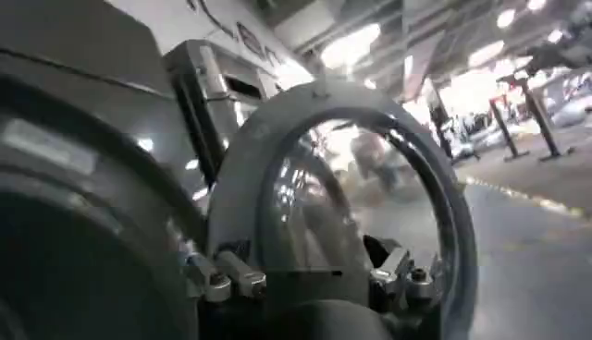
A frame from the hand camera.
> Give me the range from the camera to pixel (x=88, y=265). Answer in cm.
27.5 cm.
